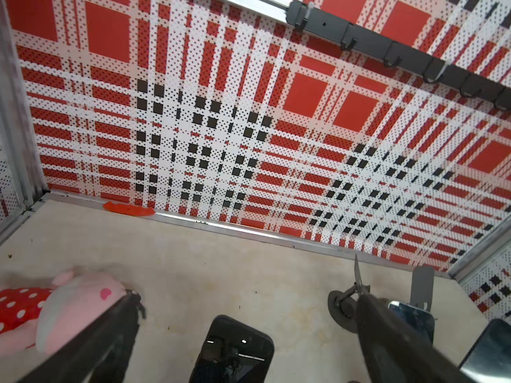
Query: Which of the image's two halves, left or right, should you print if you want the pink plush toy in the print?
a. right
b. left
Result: b
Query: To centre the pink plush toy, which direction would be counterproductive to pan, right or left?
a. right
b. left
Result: a
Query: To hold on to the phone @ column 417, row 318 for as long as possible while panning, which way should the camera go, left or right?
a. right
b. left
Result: a
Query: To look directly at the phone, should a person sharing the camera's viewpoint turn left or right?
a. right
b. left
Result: a
